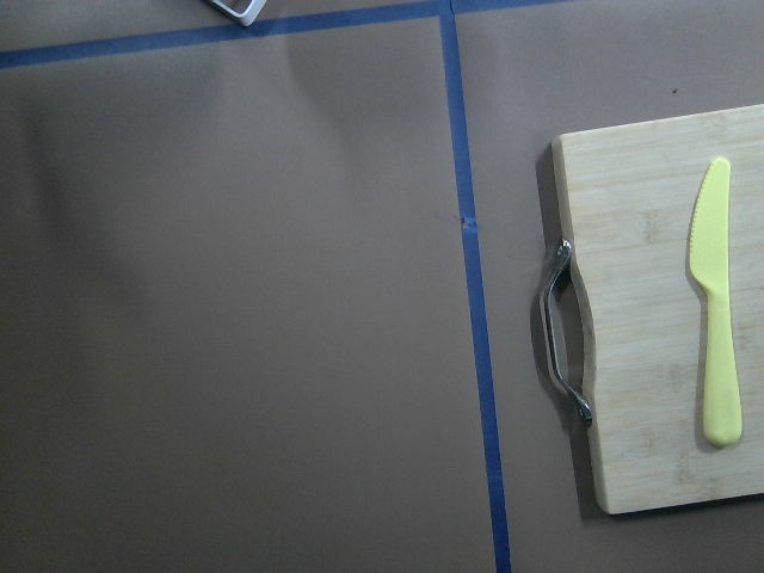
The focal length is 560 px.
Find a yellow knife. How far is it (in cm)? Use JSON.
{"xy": [709, 232], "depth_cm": 33.4}
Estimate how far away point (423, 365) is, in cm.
35.5
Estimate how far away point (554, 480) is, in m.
0.36
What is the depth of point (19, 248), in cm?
35.1
